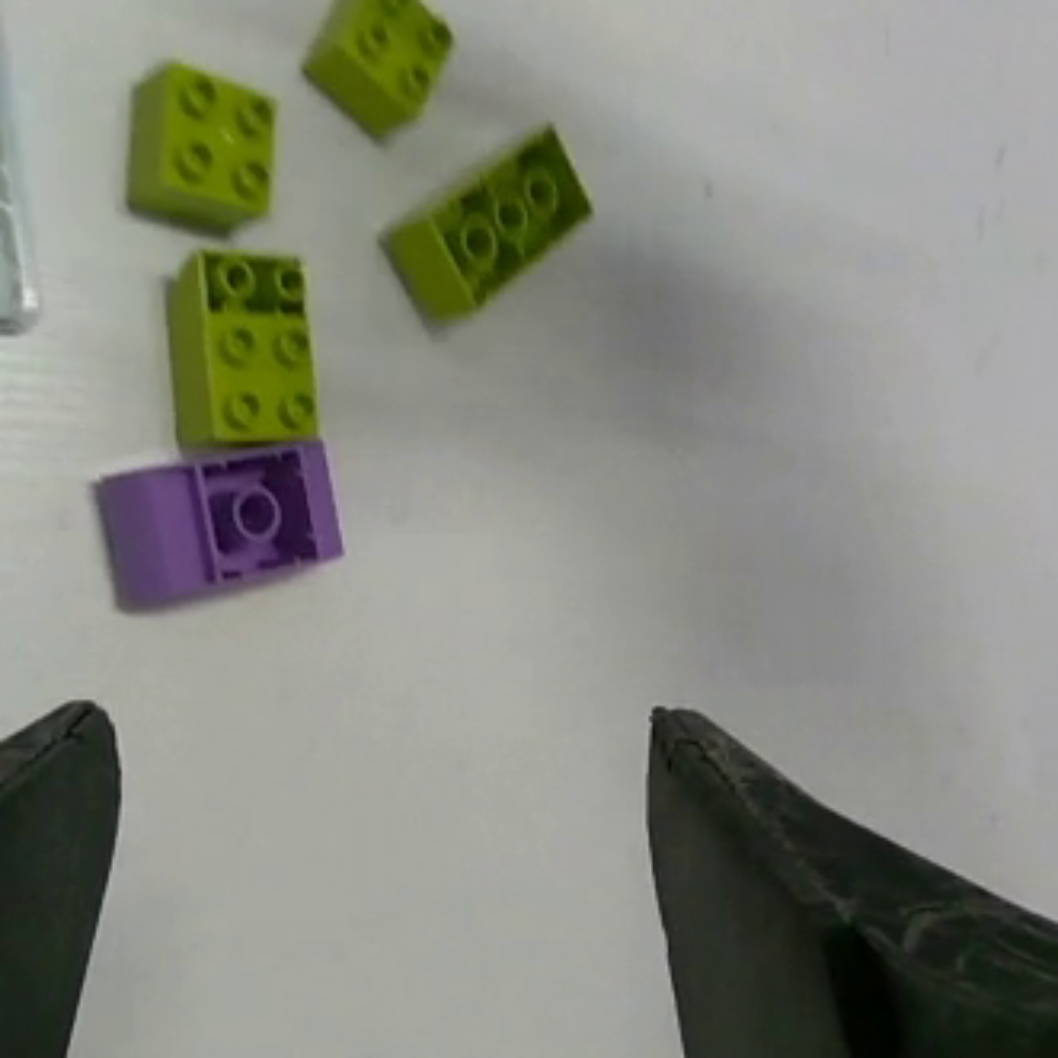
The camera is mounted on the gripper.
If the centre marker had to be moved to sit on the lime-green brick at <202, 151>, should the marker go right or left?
left
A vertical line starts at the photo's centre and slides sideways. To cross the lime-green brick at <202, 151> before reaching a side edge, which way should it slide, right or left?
left
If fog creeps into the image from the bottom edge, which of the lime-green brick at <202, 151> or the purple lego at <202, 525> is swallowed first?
the purple lego
